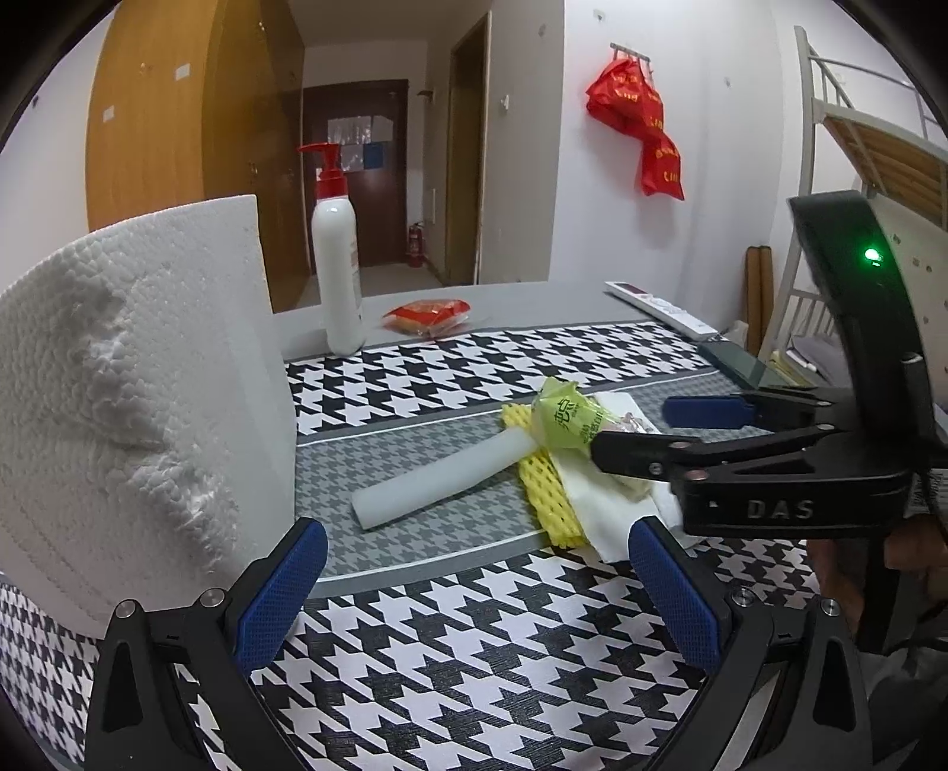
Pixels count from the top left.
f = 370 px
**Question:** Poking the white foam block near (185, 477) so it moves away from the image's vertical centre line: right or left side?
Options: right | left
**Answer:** right

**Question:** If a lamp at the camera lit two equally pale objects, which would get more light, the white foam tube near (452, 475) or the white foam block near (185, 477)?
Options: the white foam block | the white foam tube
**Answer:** the white foam block

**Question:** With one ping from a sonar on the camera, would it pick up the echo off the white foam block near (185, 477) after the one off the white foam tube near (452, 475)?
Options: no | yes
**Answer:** no

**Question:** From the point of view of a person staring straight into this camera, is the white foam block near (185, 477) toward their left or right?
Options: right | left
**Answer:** right

